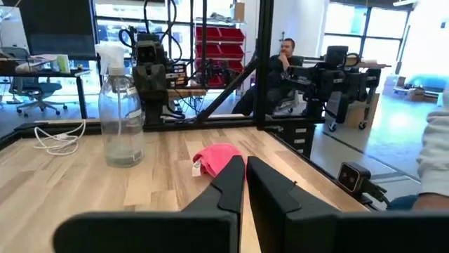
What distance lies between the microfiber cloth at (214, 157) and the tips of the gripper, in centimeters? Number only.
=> 38.6
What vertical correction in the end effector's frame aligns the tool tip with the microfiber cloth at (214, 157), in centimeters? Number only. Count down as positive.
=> 16.9
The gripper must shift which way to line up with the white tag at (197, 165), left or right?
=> left
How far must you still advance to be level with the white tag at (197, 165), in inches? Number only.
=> 13.6
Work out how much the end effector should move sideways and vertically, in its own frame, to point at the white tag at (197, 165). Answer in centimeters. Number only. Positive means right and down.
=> (-7.4, 18.9)
